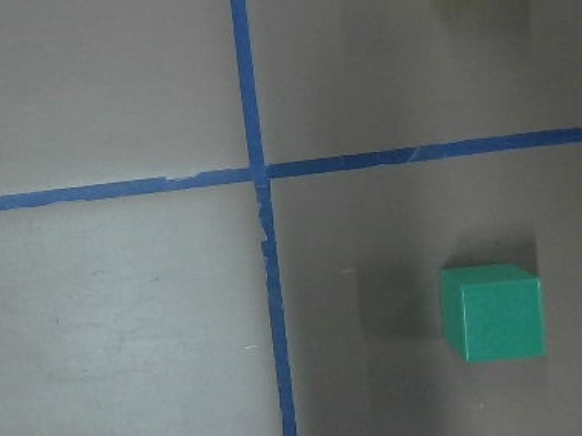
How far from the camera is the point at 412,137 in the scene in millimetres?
484

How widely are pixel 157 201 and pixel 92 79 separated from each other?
9.3cm

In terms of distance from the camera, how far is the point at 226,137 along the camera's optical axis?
475 millimetres

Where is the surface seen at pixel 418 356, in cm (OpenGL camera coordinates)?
(8.8, -9.6, -50.6)

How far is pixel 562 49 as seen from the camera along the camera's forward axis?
1.586 ft

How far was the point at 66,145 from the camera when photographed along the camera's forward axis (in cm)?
46.9

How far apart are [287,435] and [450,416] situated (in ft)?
0.376

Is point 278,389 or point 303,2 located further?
point 278,389

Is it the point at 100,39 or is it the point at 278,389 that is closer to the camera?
the point at 100,39

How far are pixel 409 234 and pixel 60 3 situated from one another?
28.0 centimetres

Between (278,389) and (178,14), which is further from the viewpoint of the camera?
(278,389)

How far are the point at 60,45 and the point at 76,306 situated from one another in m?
0.179

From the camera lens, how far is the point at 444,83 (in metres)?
0.481

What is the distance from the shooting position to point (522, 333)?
458 mm

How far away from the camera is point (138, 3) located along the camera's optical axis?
45.9 cm

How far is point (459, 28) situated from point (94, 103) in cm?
24.7

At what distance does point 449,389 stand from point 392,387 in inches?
1.55

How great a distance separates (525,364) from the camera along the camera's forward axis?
20.15 inches

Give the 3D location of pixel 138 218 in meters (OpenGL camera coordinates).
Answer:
(-0.104, -0.001, -0.479)

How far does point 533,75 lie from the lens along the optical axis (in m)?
0.484

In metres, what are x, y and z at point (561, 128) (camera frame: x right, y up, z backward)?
(0.178, 0.060, -0.490)
